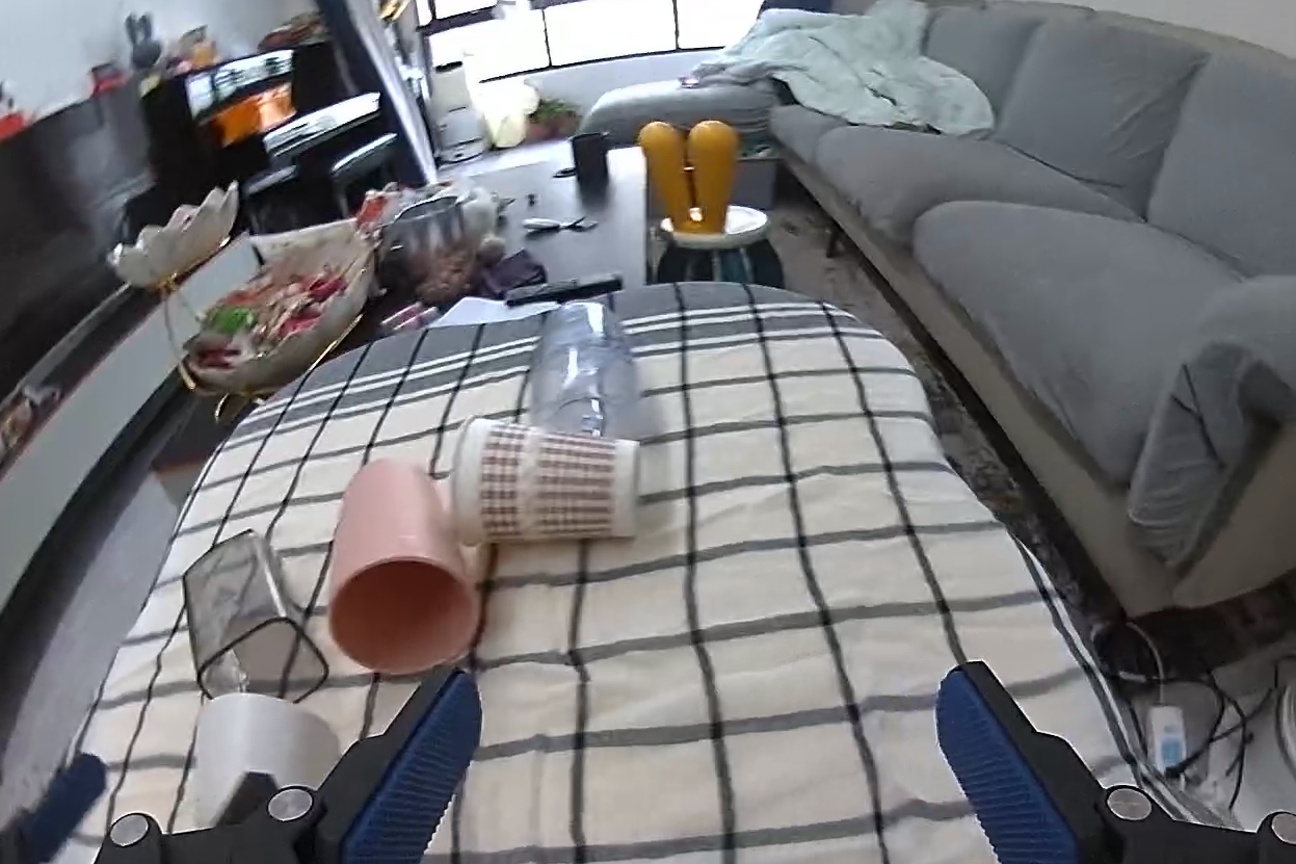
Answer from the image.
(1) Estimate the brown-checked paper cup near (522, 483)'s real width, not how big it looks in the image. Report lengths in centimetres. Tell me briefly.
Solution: The physical width of the brown-checked paper cup near (522, 483) comes out to 5.6 centimetres.
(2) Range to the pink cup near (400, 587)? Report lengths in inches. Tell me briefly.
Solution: The camera is separated from the pink cup near (400, 587) by 11.5 inches.
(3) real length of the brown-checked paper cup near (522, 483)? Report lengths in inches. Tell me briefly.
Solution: The object referred to as the brown-checked paper cup near (522, 483) is roughly 3.7 inches long.
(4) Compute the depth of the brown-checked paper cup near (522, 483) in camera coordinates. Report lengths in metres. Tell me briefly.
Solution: The brown-checked paper cup near (522, 483) appears at a camera distance of 0.308 metres.
